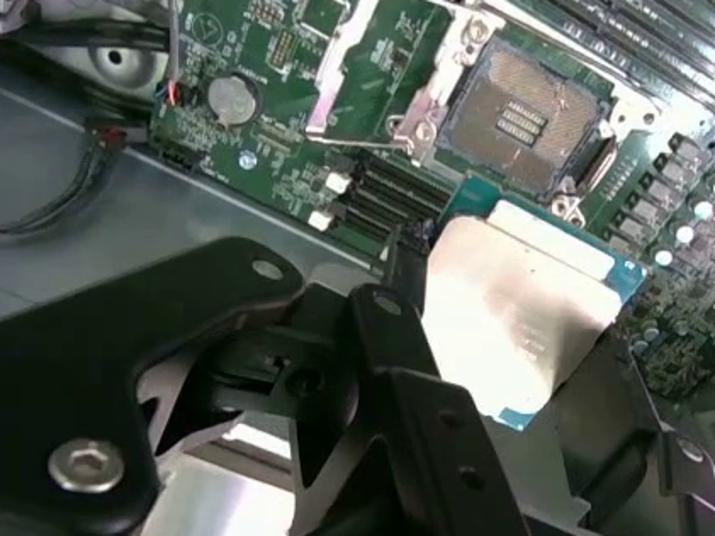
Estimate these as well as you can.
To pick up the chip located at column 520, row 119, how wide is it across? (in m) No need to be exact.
Roughly 0.06 meters.
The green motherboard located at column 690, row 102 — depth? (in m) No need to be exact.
Roughly 0.28 meters.
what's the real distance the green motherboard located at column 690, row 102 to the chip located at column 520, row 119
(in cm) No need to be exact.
Roughly 7 centimeters.
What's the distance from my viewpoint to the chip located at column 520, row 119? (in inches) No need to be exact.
Roughly 11 inches.
